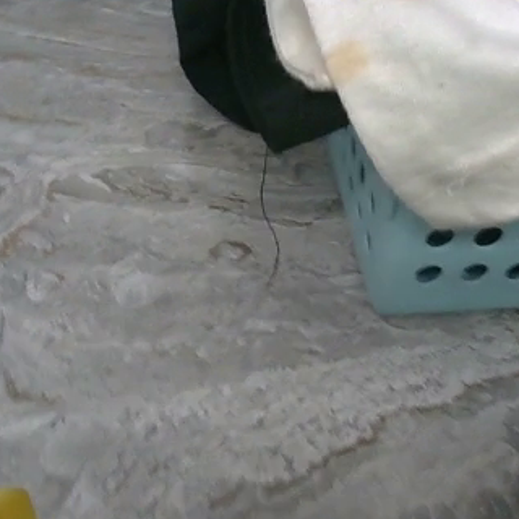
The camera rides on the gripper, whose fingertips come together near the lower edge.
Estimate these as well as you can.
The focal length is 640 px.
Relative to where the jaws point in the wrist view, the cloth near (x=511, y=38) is 0.060 m up.
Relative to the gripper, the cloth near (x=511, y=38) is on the right.
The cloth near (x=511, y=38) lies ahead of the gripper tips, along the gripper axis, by 0.071 m.
